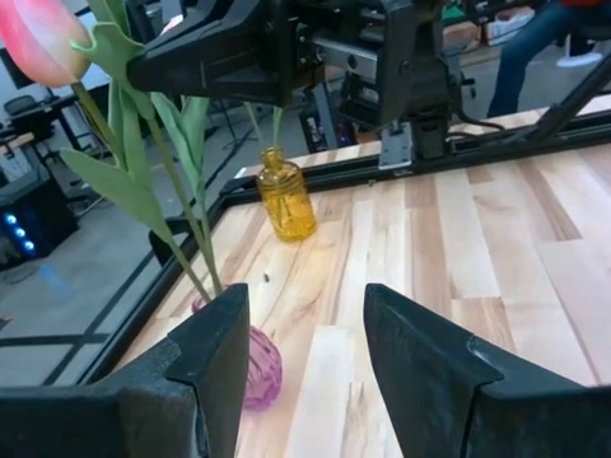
> If I nudge the green leaf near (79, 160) away from the pink vase, which way does it travel in the photo, right or left?
left
> Suppose a depth sensor's output is colored so far things are bright and near things are dark. Which of the pink vase or the green leaf shows up darker?
the green leaf
> Applying a synthetic depth-of-field filter focused right near the lens, which would lose more detail, the pink vase or the green leaf?
the pink vase
> To crop the green leaf out of this picture while leaving the pink vase in, which edge, left or right, should the crop come from?
left
> If the photo is revealed on screen with a downward wipe, which of the green leaf or the pink vase shows up first?
the green leaf
> If the gripper ignored the item closer to the image's top edge, which of the pink vase or the green leaf would it pick?
the pink vase
